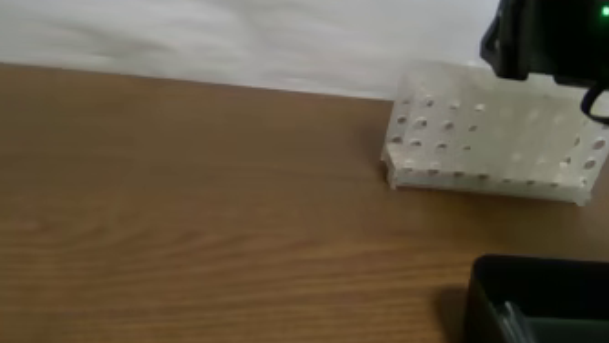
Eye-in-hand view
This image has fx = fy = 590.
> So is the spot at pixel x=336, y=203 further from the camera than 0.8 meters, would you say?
No.
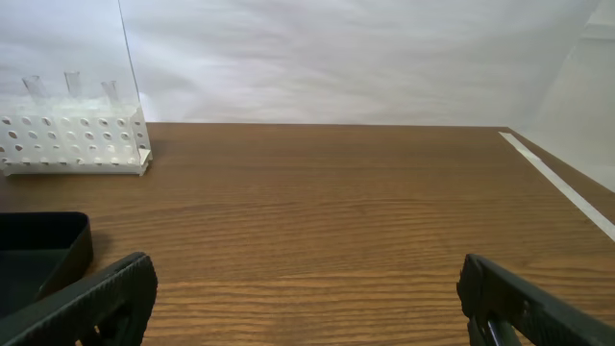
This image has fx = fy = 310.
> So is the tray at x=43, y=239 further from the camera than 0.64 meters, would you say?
No.
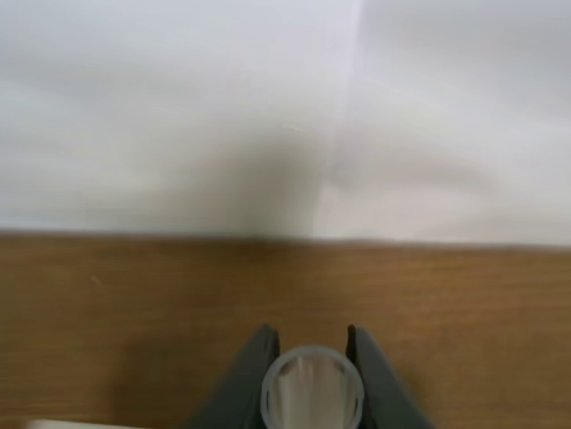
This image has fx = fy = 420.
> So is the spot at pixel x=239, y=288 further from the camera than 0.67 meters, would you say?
No.
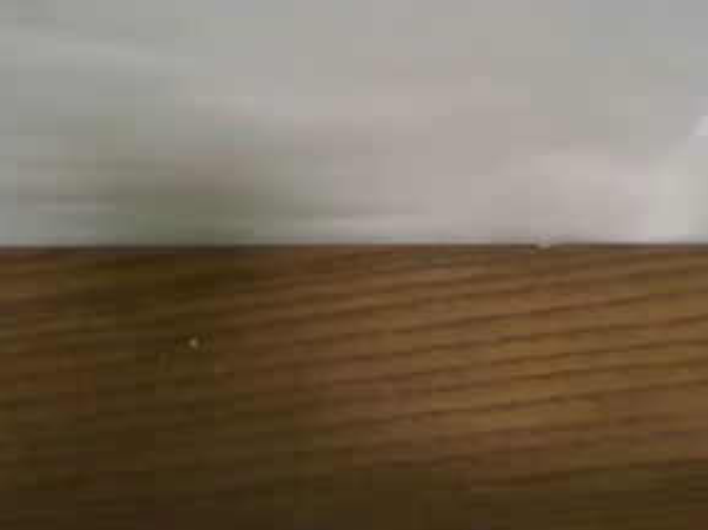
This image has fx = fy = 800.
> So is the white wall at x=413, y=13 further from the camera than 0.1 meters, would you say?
Yes.
